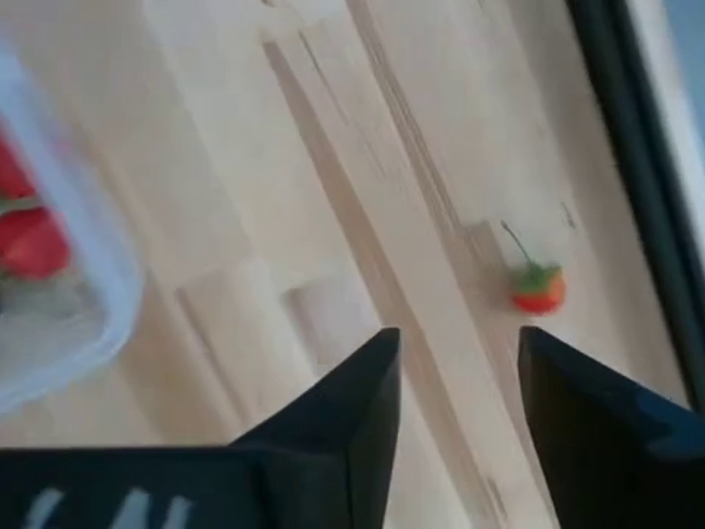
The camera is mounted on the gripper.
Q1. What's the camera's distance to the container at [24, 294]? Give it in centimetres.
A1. ~23.4 centimetres

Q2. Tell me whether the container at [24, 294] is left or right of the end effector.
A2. left

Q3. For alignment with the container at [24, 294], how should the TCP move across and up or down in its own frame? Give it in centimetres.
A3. left by 20.9 centimetres, down by 4.0 centimetres

